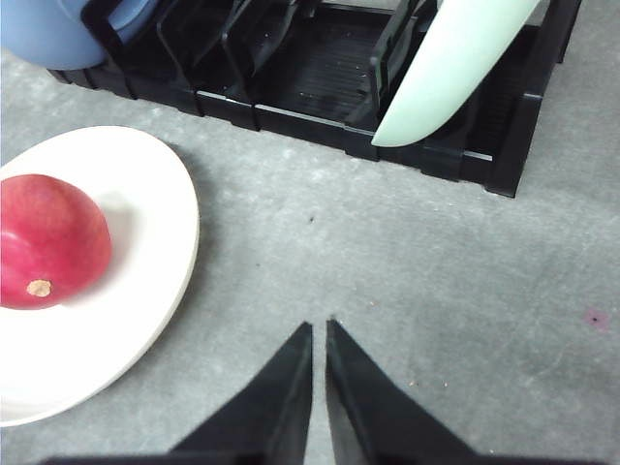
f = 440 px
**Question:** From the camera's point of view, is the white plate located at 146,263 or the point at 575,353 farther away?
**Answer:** The white plate located at 146,263

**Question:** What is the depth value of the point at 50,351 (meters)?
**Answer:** 0.268 m

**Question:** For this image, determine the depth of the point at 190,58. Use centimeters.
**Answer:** 30.4 cm

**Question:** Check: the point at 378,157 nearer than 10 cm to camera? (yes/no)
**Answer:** No

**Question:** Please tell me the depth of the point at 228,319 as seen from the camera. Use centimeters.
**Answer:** 25.3 cm

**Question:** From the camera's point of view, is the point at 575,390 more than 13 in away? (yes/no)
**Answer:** No

